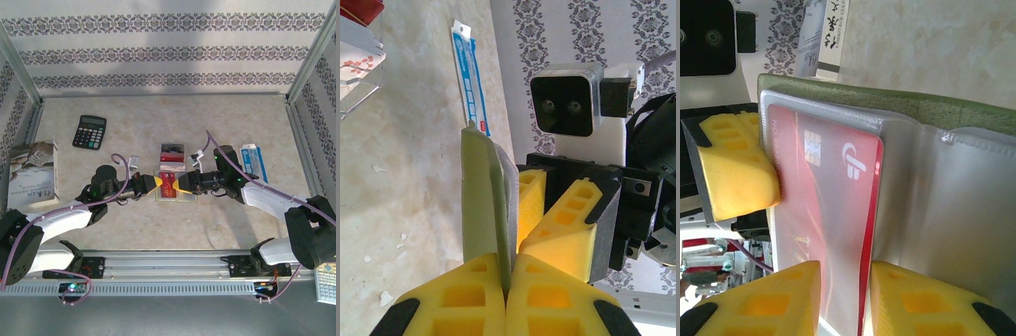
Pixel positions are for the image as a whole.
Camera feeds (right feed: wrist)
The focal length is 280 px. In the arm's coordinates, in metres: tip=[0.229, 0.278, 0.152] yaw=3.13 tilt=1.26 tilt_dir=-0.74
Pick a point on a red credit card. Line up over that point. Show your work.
Red credit card: pixel (821, 210)
Spot straight below the gripper: (851, 274)
Gap right in the image ≈ -0.001 m
Gap up in the image ≈ 0.022 m
Image right, in the arm's axes = (cos(yaw), sin(yaw)) = (cos(3.13), sin(3.13)) = (-1.000, 0.012)
Image up, in the arm's axes = (-sin(yaw), cos(yaw)) = (-0.012, -1.000)
Move = gap right × image right + gap up × image up = -0.001 × (-1.000, 0.012) + 0.022 × (-0.012, -1.000) = (0.001, -0.022) m
Target = tip + move = (0.229, 0.278) + (0.001, -0.022) = (0.230, 0.256) m
Distance to move = √(0.001² + (-0.022)²) = 0.022 m
Lined up to begin with (within 0.02 m)? 0.022 ≥ 0.02, so no
